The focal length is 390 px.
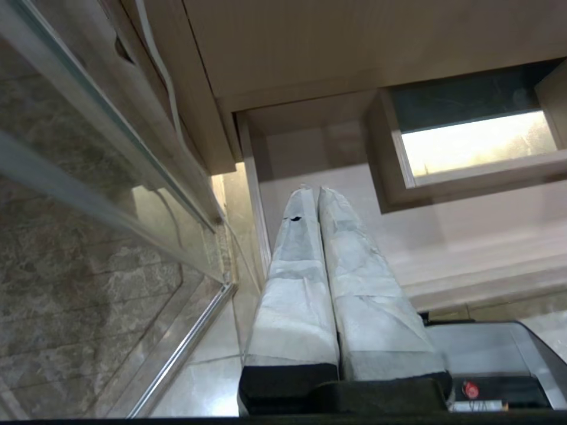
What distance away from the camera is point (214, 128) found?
0.641 metres

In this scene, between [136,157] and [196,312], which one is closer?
[136,157]

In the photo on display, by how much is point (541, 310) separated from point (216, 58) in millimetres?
977

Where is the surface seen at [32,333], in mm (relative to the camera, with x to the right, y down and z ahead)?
(-591, 283, 879)

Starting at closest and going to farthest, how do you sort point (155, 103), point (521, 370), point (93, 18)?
point (93, 18)
point (155, 103)
point (521, 370)

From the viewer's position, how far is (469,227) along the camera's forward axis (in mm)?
756

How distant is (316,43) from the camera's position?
1.620 feet

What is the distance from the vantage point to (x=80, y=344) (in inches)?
34.22

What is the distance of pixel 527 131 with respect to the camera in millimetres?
835

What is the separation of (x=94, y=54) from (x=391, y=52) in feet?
1.271

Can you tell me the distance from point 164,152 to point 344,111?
374mm

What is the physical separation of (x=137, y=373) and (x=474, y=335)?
0.713 m

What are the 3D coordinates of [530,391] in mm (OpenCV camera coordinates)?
(445, 325, 689)

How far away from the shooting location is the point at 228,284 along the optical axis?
2.969 feet

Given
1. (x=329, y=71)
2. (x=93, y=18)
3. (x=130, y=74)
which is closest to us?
(x=93, y=18)

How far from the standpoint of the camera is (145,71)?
0.420m

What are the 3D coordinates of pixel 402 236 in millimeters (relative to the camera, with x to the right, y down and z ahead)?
(227, 47, 742)

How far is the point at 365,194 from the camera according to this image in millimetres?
761

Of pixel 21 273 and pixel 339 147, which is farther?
pixel 21 273

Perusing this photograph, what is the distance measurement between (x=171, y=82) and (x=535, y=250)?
73.0 cm

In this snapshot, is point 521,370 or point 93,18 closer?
point 93,18

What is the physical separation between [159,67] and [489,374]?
740mm

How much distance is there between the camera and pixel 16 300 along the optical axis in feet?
2.958
